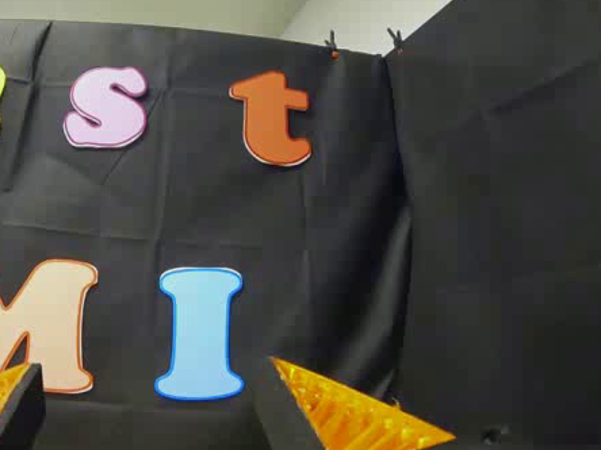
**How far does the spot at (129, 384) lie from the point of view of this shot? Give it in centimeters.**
70.1 cm

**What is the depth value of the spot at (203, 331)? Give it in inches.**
31.0 in

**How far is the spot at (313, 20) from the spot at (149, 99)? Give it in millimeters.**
1803 mm

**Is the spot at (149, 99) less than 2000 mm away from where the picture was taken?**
yes

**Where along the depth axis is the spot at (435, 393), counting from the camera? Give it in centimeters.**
81.7 cm

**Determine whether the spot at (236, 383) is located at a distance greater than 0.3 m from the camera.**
yes

